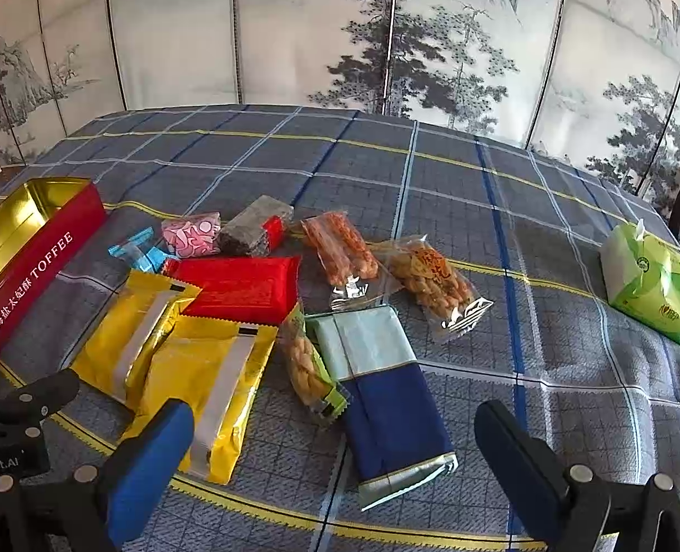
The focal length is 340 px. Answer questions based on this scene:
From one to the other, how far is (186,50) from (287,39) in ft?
1.214

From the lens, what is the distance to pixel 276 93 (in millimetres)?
1004

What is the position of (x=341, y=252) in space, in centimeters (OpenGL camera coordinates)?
(0.1, 1.8, -25.8)

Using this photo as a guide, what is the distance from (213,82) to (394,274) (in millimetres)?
1107

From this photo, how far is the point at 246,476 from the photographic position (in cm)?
15.4

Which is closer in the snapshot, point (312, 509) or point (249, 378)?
point (312, 509)

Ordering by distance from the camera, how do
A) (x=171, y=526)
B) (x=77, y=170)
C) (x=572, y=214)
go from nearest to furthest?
(x=171, y=526), (x=572, y=214), (x=77, y=170)

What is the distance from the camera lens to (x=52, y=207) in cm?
33.2

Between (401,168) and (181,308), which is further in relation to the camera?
(401,168)

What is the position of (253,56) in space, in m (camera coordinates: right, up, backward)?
(-0.272, 0.721, -0.920)

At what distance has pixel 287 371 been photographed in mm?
203

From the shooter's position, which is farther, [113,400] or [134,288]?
[134,288]

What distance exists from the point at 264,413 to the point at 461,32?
3.385 feet

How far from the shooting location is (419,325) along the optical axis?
0.235 metres

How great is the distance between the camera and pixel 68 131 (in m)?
1.142

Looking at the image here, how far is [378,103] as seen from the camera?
94.2 cm

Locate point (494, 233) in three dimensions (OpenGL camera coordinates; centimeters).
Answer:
(15.7, 4.5, -32.2)

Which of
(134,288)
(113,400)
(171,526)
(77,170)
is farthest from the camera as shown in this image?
(77,170)

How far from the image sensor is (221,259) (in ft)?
0.824

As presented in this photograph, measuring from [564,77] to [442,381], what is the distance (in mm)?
1089

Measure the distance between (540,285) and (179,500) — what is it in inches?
12.61

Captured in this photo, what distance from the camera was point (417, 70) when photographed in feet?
2.782

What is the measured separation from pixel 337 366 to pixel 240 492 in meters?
0.090
